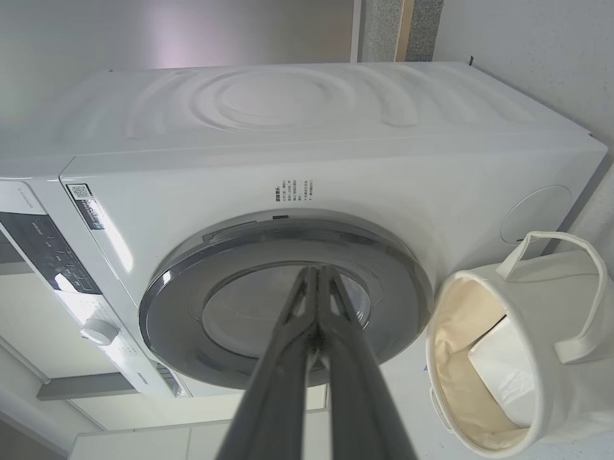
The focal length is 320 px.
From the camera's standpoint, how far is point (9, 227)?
1.293 ft

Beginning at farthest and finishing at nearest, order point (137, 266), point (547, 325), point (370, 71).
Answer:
point (370, 71) → point (137, 266) → point (547, 325)

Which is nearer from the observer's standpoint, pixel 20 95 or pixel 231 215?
pixel 231 215

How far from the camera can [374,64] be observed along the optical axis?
69.3 cm

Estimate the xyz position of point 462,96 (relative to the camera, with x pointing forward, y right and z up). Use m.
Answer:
(0.541, 0.276, 0.237)

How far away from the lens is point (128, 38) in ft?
3.52

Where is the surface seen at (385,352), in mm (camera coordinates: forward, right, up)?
(594, 151, -236)

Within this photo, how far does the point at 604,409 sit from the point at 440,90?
0.53 meters

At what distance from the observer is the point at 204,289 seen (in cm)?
47.6

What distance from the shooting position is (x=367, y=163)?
1.238 feet

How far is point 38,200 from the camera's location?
0.37 meters

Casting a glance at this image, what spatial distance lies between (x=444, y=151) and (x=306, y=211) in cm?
18.9

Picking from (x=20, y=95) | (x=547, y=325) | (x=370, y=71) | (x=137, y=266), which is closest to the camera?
(x=547, y=325)

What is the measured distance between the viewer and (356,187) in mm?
396

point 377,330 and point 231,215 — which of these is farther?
point 377,330

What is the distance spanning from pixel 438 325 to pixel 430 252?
193 mm

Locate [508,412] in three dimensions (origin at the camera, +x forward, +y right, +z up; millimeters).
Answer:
(516, 345, -315)

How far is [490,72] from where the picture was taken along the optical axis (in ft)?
2.15

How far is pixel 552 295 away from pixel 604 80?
32.6cm

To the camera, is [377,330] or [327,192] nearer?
[327,192]

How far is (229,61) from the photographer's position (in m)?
1.14

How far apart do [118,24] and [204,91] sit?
2.661 feet

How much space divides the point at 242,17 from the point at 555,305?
3.948 feet
